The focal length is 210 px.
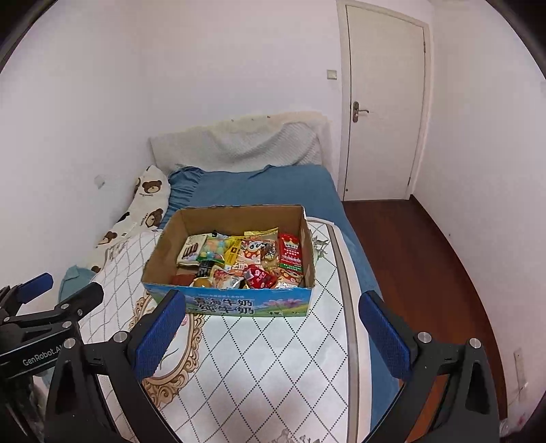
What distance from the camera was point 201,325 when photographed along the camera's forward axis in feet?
1.333

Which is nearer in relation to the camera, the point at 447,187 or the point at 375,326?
the point at 375,326

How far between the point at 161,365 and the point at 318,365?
1.070 feet

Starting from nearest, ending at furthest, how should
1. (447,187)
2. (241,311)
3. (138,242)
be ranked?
(241,311) → (138,242) → (447,187)

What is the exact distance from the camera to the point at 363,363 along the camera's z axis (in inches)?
12.17

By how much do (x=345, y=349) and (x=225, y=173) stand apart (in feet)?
5.339

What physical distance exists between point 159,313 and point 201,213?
1.594ft

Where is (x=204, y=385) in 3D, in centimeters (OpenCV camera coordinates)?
(-13.2, 30.3, 31.7)

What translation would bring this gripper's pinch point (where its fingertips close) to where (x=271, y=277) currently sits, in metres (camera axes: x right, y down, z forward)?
(-0.003, 0.058, 0.297)

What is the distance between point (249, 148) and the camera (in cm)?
163.6

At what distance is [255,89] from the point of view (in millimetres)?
1393

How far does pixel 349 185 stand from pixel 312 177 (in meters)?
0.650

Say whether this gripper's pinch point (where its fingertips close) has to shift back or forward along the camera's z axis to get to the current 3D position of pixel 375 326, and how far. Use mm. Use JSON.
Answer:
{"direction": "back", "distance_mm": 41}

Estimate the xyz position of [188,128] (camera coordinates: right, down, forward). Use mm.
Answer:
(-726, -892, 1571)

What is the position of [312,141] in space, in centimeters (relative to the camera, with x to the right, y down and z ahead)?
(32.9, -73.1, 159.2)

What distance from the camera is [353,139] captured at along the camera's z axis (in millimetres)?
1669

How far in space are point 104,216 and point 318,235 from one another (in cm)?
136.3

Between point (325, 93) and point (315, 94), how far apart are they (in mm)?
87

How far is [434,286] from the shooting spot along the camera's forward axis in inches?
48.27

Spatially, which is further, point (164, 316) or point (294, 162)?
point (294, 162)

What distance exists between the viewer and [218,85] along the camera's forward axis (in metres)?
1.346

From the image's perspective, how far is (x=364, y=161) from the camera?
5.936 feet

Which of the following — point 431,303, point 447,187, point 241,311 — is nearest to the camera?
point 241,311

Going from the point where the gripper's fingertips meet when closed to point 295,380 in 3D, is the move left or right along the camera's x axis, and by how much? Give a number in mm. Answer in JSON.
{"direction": "right", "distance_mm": 42}

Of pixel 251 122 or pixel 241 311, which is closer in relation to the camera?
pixel 241 311

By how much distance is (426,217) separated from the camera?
178.1 cm

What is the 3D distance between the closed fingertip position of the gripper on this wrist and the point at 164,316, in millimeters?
69
